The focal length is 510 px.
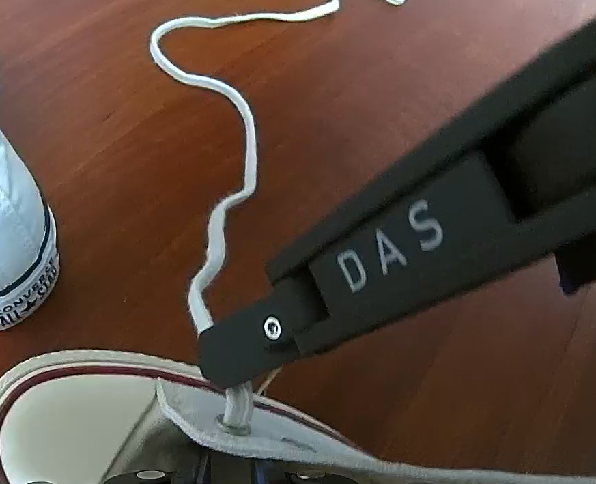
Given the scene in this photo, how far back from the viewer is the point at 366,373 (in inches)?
7.89

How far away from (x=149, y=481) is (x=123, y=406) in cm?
4.6

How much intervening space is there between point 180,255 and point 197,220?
20mm

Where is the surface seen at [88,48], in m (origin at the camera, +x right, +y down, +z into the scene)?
(-0.119, -0.119, 0.268)

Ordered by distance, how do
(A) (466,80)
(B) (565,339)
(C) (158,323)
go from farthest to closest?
1. (A) (466,80)
2. (B) (565,339)
3. (C) (158,323)

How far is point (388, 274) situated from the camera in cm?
6.9

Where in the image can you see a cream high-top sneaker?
(84,424)

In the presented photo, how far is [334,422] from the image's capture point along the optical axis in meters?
0.186

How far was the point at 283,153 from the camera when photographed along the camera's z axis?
0.253 meters

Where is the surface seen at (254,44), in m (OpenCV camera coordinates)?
(-0.024, -0.124, 0.300)

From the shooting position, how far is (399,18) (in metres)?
0.366

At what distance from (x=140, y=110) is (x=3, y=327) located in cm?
13.2

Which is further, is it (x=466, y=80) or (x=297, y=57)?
(x=466, y=80)

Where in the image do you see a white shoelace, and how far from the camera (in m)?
[251,150], 0.248 m

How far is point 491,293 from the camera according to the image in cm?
24.1

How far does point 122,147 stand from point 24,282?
97 mm

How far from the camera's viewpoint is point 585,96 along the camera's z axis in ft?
0.158

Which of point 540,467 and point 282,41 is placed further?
point 282,41

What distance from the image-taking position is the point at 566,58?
0.156 ft
